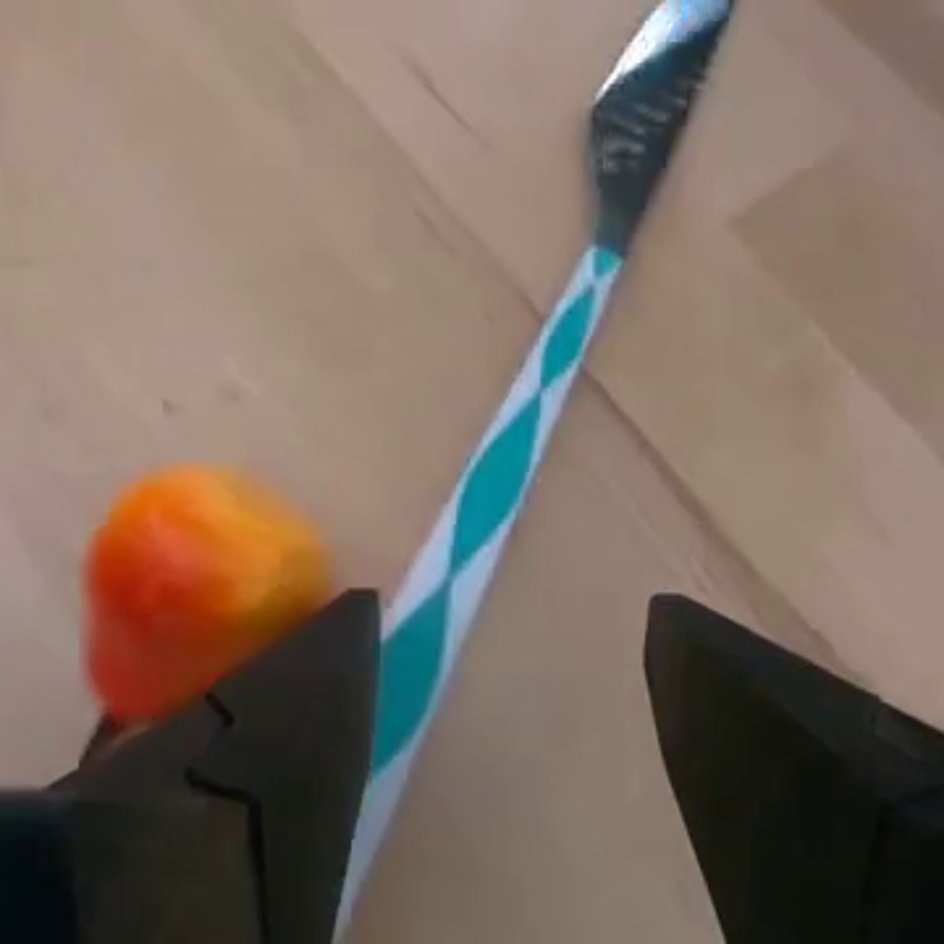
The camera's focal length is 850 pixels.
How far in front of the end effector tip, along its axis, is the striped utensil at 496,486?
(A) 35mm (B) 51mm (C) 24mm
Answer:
A
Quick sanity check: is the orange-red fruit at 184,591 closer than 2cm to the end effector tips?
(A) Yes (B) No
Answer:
B
